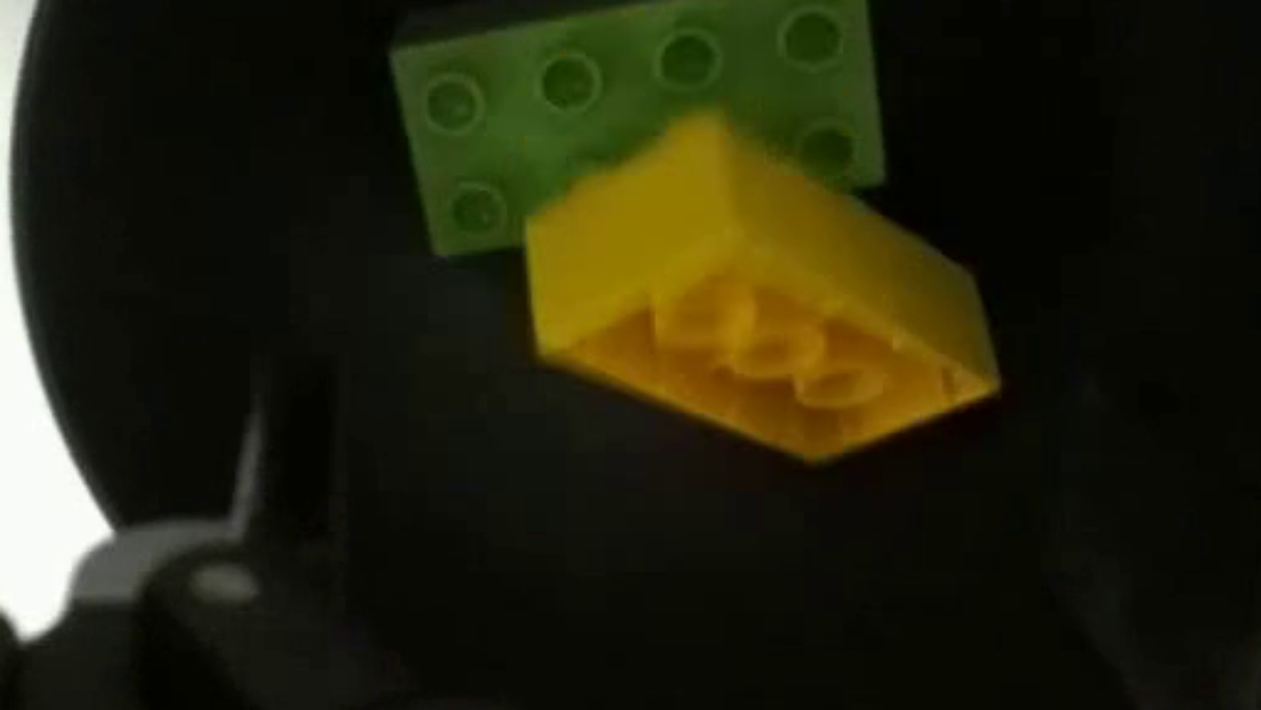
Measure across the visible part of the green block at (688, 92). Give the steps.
True span ~ 6.3 cm
Edge pixels: (407, 138), (873, 62)
Span in the image = sqrt((873 - 407)**2 + (138 - 62)**2) = 472 px
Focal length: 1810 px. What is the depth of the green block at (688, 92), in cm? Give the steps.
Distance = focal length * true span / span in the image = 1810 * 6.3 / 472 = 24.2 cm
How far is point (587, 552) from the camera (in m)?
0.272
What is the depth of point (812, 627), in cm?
26.4
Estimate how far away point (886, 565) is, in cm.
26.4
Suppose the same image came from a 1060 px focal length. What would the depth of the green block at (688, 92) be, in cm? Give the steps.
Distance = focal length * true span / span in the image = 1060 * 6.3 / 472 = 14.1 cm
